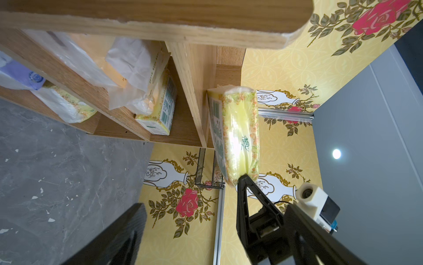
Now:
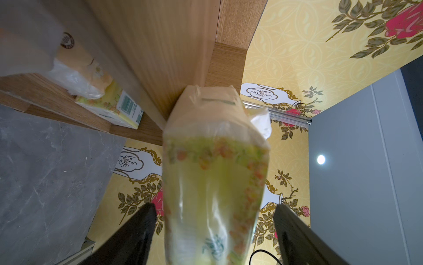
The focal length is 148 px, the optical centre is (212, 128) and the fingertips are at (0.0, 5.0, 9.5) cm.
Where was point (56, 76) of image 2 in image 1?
[134, 104]
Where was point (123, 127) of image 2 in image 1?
[159, 135]
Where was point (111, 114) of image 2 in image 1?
[156, 124]
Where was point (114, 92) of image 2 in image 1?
[157, 109]
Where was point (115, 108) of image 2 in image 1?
[159, 120]
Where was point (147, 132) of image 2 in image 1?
[176, 136]
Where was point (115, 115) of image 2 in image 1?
[159, 124]
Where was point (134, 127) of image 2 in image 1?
[167, 134]
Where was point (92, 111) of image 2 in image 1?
[142, 125]
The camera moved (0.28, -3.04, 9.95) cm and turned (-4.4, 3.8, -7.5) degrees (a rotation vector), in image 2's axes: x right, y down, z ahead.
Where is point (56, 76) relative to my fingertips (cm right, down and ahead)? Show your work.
In image 1: (134, 104)
Lens distortion: small
With the camera's turn undone = (134, 104) rotated by (4.4, -3.8, 7.5) degrees = (124, 80)
Shift in x = 124 - 56 = 68 px
Pixels from centre = 124 - 212 = -88 px
Depth = (focal length · move right - pixels from centre · move ahead) / shift = (148 · 0.28 - (-88) · 9.95) / 68 = (41.44 - (-875.6)) / 68 = 917.04 / 68 = 13.5 cm
Right of the camera ≈ -14.3 cm
Down from the camera ≈ -4.4 cm
From the fingertips = (right, down, depth) - fingertips = (-14.3, -4.4, 13.5) - (0.0, 5.0, 9.5) = (-14.3, -9.4, 4.0) cm
Would closing now pinch that exact spot? no
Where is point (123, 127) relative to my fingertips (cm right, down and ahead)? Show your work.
In image 1: (159, 135)
Lens distortion: small
With the camera's turn undone = (159, 135) rotated by (4.4, -3.8, 7.5) degrees = (148, 116)
Shift in x = 148 - 123 = 25 px
Pixels from centre = 148 - 212 = -64 px
Depth = (focal length · move right - pixels from centre · move ahead) / shift = (148 · 0.28 - (-64) · 9.95) / 25 = (41.44 - (-636.8)) / 25 = 678.24 / 25 = 27.1 cm
Right of the camera = (x - centre x) · depth / focal length = (123 - 212) · 27.1 / 148 = -16.3 cm
Down from the camera = (y - centre y) · depth / focal length = (127 - 128) · 27.1 / 148 = -0.2 cm
From the fingertips = (right, down, depth) - fingertips = (-16.3, -0.2, 27.1) - (0.0, 5.0, 9.5) = (-16.3, -5.2, 17.6) cm
Would closing now pinch that exact spot? no
